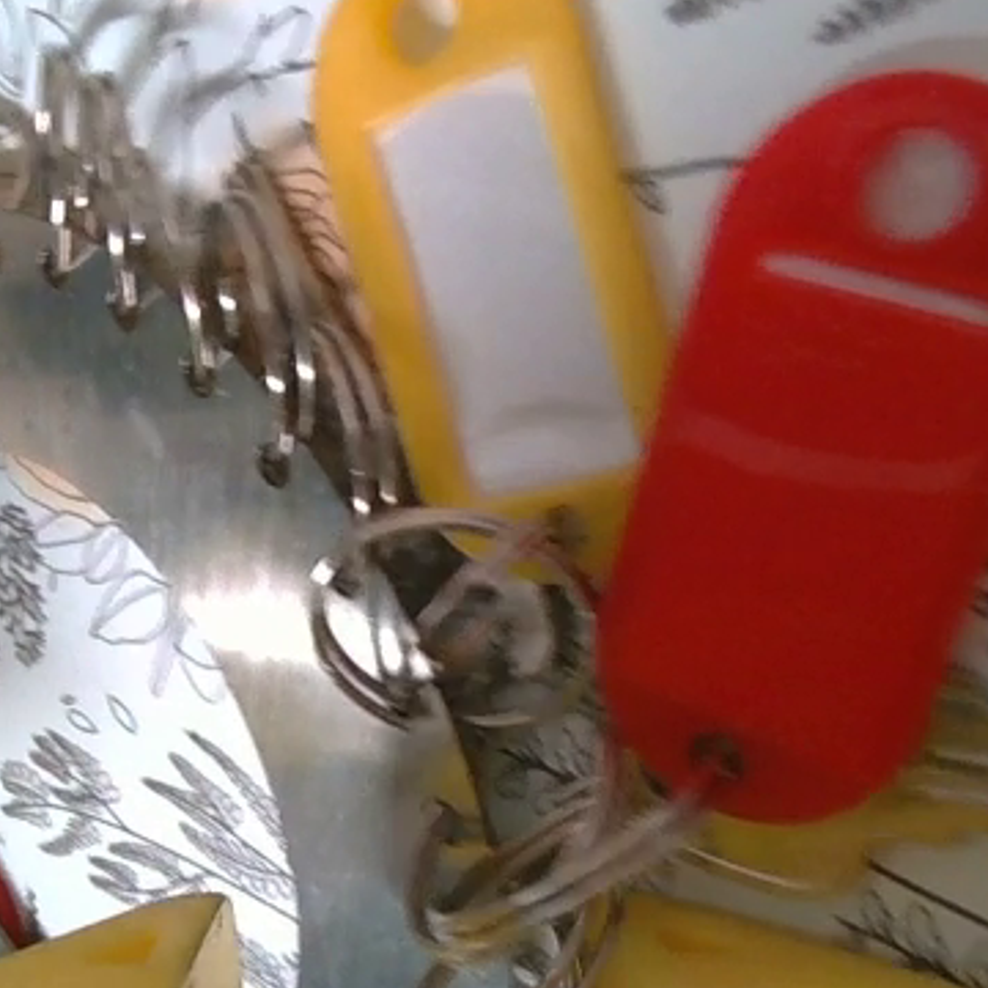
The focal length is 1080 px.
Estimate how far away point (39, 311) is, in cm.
11.9
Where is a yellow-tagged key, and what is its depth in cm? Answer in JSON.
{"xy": [462, 133], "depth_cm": 8.1}
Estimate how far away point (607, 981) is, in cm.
8.2
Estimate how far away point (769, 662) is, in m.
0.07
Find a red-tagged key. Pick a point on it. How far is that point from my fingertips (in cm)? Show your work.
Where the fingertips would meet: pixel (408, 937), depth ~ 9.3 cm
Red-tagged key: pixel (885, 330), depth ~ 6.2 cm
Ahead = object depth - fingertip depth = 6.2 - 9.3 = -3.1 cm
Right of the fingertips ~ 2.7 cm
Down from the fingertips ~ -4.7 cm
Distance = sqrt(ahead**2 + right**2 + down**2) = sqrt((-3.1)**2 + 2.7**2 + (-4.7)**2) = 6.2 cm
